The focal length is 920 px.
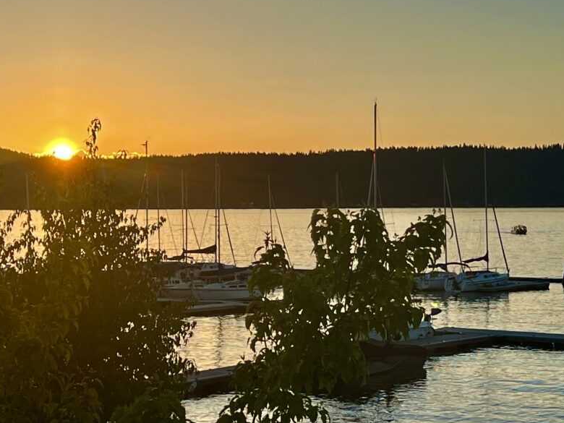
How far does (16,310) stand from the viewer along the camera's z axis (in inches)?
428

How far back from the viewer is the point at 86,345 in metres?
16.7

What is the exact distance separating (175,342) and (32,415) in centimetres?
546

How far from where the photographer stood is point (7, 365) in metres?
11.2

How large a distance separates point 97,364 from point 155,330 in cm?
136

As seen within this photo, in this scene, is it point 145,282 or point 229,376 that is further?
point 229,376

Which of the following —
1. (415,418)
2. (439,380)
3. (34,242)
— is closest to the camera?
(34,242)

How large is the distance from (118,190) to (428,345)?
40703 millimetres

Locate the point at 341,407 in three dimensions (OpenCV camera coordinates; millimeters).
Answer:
(2881, 9473, 44537)

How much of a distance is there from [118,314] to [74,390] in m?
5.32

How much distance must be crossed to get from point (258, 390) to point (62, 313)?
99.8 inches

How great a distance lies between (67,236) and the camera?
55.5ft

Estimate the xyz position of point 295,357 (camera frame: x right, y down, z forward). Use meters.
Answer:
(0.14, 1.51, 9.49)

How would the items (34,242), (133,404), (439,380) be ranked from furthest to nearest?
(439,380)
(34,242)
(133,404)

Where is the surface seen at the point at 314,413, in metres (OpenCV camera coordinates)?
(0.34, 2.16, 9.84)

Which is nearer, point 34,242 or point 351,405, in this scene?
point 34,242

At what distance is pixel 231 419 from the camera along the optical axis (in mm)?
9939

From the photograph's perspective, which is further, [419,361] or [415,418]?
[419,361]

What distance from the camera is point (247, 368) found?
10.8 meters

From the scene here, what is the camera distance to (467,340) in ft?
203

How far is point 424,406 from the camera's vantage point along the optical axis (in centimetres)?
4532

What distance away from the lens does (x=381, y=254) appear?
9.91 m

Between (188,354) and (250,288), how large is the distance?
5110cm
